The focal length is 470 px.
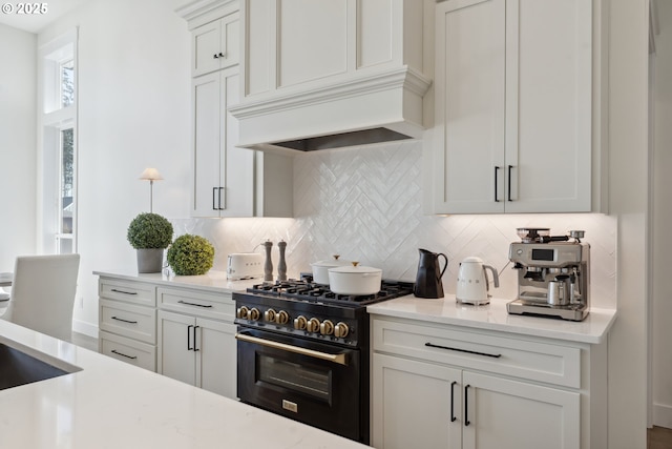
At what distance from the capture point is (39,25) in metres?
5.77

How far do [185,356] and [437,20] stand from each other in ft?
8.08

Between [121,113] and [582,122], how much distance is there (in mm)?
4278

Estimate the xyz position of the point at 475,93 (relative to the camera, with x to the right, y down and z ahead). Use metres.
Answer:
(0.66, -0.62, 2.24)

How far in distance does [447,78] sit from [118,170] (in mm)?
3688

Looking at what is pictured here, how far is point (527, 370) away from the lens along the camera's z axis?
1792 mm

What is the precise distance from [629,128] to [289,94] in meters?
1.67

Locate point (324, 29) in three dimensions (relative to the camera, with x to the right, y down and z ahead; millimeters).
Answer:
(-59, -1045, 2539)

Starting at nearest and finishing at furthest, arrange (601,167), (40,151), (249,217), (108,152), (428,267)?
(601,167) < (428,267) < (249,217) < (108,152) < (40,151)

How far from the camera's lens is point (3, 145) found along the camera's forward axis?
5.67m

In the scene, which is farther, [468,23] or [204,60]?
[204,60]

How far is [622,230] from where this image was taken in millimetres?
2096

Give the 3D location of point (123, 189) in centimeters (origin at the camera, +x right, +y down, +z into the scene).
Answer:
(-212, -35, 472)

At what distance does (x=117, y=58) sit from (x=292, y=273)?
10.3 ft

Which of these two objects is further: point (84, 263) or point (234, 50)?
point (84, 263)

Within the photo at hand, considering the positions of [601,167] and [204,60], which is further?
[204,60]

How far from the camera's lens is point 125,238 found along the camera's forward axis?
4.68m

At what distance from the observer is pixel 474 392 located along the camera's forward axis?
1917mm

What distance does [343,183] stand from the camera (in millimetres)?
3082

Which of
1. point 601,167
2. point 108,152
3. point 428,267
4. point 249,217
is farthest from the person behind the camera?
point 108,152

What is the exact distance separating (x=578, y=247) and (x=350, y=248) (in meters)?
1.45

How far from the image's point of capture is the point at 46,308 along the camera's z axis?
3.45 metres

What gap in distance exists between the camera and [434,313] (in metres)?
2.03
